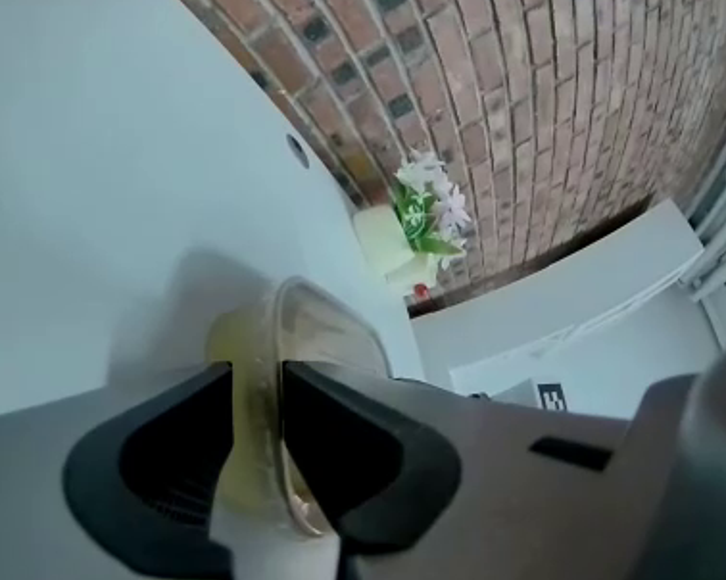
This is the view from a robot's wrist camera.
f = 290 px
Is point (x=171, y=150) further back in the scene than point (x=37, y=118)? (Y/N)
Y
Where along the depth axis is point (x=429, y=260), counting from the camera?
approx. 23.3 inches
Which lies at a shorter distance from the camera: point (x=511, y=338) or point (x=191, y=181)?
point (x=191, y=181)
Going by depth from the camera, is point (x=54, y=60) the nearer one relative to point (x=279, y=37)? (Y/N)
Y
